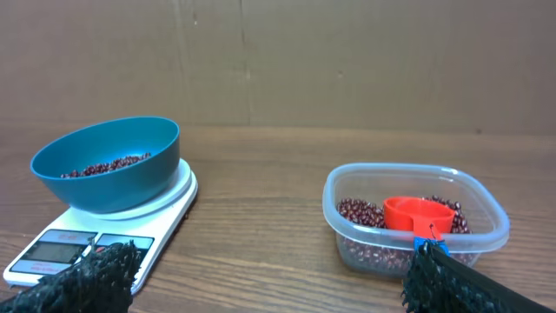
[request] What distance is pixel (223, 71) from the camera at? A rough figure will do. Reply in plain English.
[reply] Approximately 24 inches.
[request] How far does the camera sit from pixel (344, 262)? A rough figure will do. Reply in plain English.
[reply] About 11 inches from the camera.
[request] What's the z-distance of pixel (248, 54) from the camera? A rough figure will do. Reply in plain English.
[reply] 23 inches from the camera.
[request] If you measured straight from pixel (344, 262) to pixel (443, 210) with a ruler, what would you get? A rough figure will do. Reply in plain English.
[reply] 4 inches
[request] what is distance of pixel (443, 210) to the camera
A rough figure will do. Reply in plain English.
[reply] Close to 11 inches.
